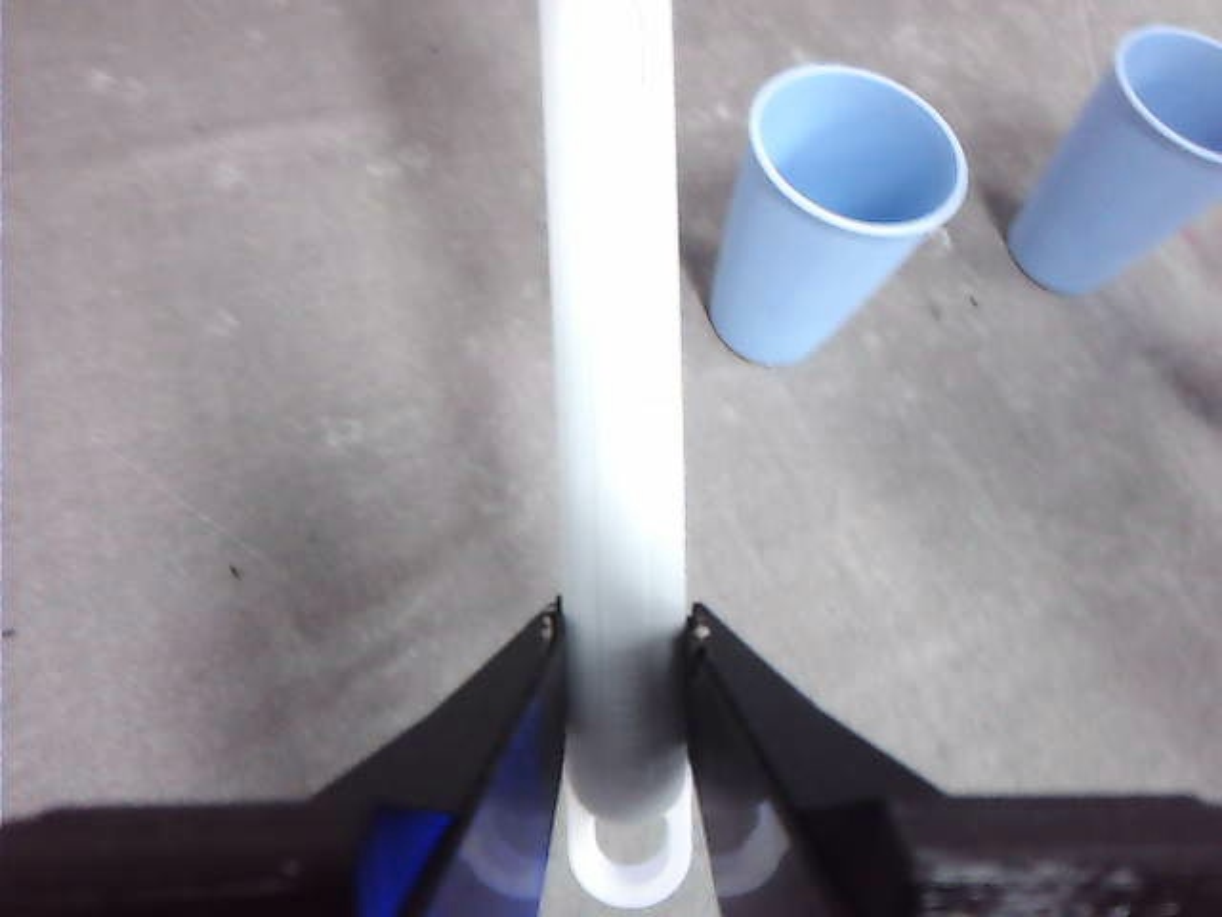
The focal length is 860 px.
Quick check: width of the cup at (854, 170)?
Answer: 2.9in
